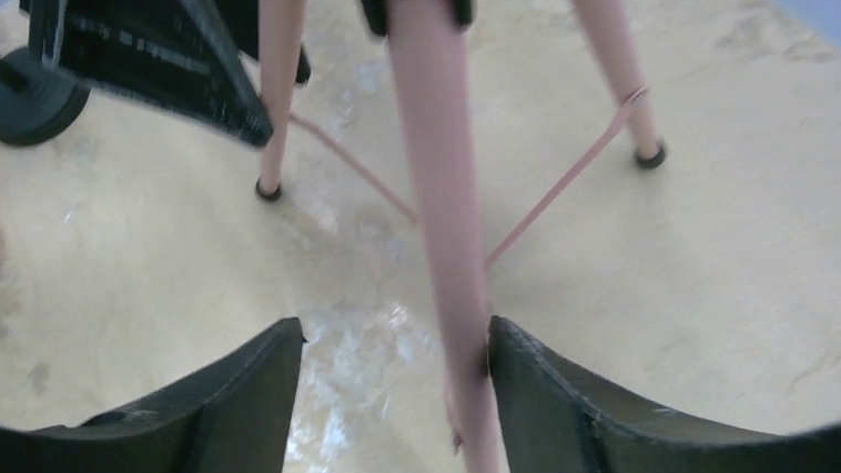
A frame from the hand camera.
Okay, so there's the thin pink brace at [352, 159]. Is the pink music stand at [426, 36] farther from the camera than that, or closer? closer
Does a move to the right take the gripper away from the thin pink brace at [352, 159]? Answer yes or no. yes
